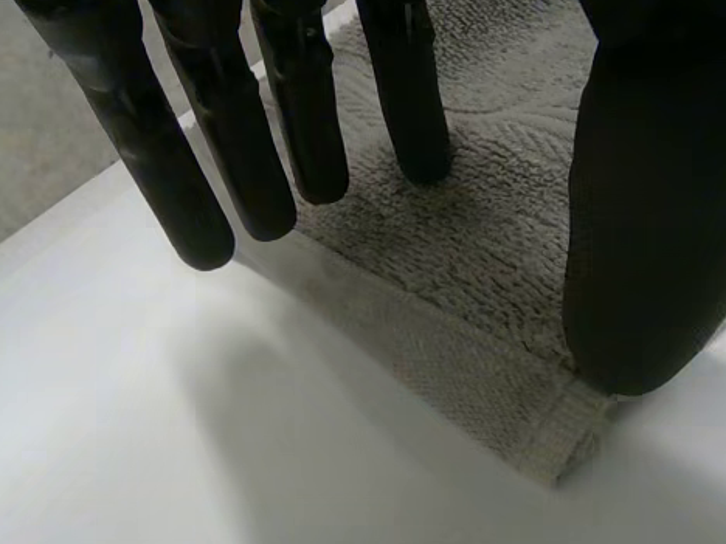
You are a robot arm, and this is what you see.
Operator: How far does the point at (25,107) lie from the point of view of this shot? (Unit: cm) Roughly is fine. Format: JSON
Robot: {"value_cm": 55}
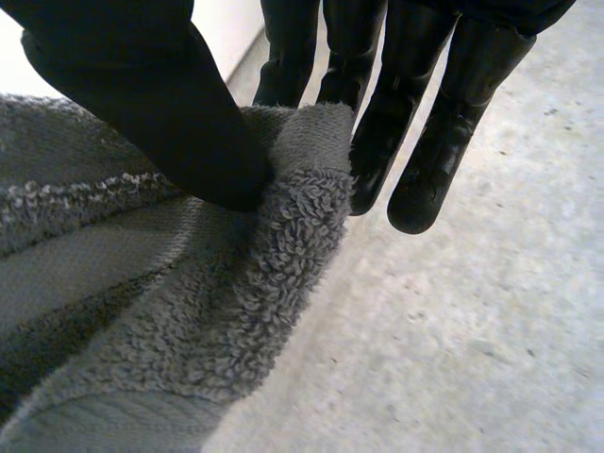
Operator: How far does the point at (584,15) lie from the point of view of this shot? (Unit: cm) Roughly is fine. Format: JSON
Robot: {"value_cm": 83}
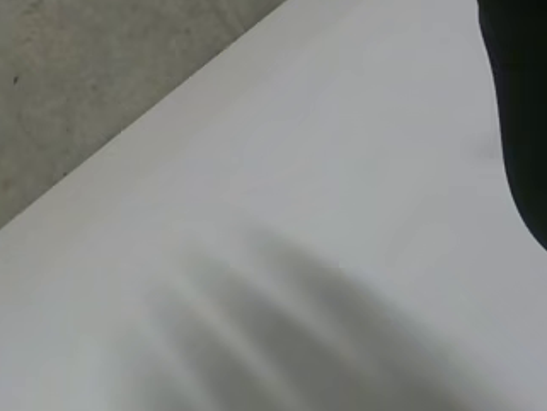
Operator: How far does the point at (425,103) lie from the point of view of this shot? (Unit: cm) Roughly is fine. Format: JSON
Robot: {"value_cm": 35}
